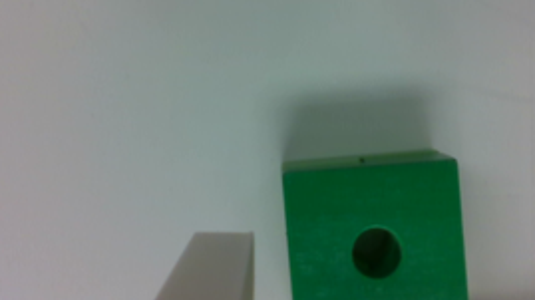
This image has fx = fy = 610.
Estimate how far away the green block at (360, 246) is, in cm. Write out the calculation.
Real span ≈ 5.9 cm
Opposite edges: (289, 252), (461, 238)
Span in pixels = √((461 − 289)² + (252 − 238)²) = 173 px
Depth = focal length × real span ÷ span in pixels = 610 × 5.9 ÷ 173 = 20.8 cm
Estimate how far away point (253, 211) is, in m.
0.235
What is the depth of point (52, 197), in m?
0.234
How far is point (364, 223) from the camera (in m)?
0.209
